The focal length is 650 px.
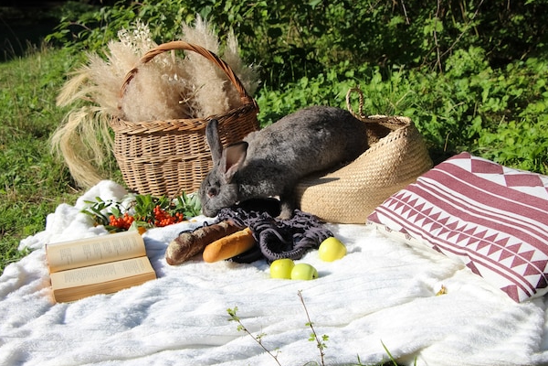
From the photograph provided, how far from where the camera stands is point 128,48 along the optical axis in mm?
4833

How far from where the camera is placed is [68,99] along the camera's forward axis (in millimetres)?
5894

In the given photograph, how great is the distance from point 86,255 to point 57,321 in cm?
56

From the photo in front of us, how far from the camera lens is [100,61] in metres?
4.97

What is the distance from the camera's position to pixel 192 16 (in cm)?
616

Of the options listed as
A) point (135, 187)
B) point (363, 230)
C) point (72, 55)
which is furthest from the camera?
point (72, 55)

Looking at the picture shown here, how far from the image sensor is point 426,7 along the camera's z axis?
8.05 meters

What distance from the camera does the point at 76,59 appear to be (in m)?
7.51

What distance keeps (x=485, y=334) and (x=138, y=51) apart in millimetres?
3419

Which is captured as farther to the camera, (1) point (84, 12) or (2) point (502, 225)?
(1) point (84, 12)

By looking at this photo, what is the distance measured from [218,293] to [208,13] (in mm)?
3568

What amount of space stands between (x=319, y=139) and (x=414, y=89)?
7.60 feet

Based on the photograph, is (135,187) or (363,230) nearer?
(363,230)

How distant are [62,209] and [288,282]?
6.39ft

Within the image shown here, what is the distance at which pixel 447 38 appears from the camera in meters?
7.34

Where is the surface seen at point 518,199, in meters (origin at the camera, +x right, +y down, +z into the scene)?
(1.24, 0.09, 3.30)

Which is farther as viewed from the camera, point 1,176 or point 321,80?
point 321,80

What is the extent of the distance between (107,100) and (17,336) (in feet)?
8.06

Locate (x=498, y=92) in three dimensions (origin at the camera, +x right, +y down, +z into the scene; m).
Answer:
(1.98, -0.79, 5.74)

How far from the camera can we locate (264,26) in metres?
7.51

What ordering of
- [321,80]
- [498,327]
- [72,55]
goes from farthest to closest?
[72,55], [321,80], [498,327]

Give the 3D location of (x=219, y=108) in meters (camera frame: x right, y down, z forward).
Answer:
(-0.38, -0.52, 4.56)

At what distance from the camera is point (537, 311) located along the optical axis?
2.79m
